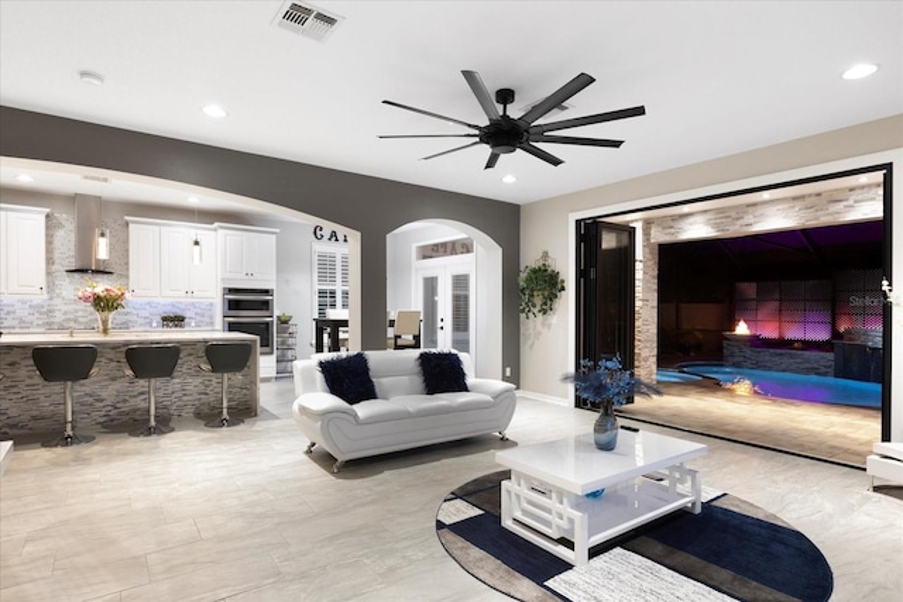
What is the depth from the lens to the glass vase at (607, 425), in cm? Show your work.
Edge pixels: (610, 401), (602, 451)
Real size across the line of sight: about 31.8 cm
Size in pixels = sqrt((610 - 602)^2 + (451 - 401)^2) = 51 px
Focal length: about 500 px
Depth = focal length * real size / size in pixels = 500 * 31.8 / 51 = 311.8 cm
